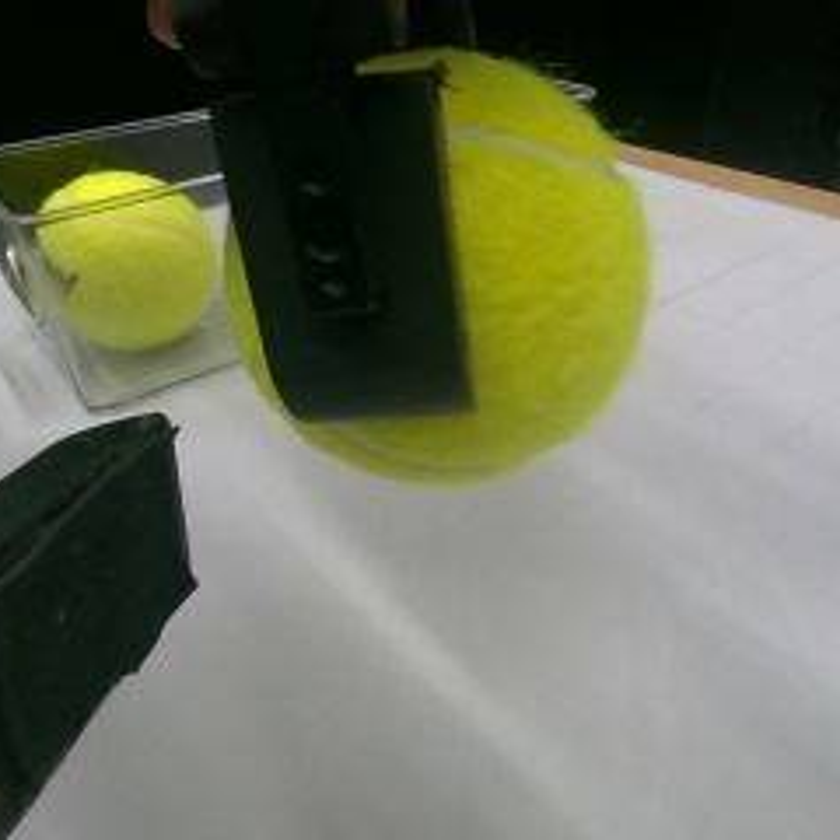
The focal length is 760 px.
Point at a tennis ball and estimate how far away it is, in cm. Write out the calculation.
Pixel: (131, 253)
Opposite edges: (103, 173), (161, 345)
Size in the image = sqrt((161 - 103)^2 + (345 - 173)^2) = 182 px
True size: about 6.1 cm
Distance from the camera = focal length * true size / size in the image = 760 * 6.1 / 182 = 25.5 cm
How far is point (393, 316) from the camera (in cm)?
8.8
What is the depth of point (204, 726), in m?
0.16
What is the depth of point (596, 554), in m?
0.20
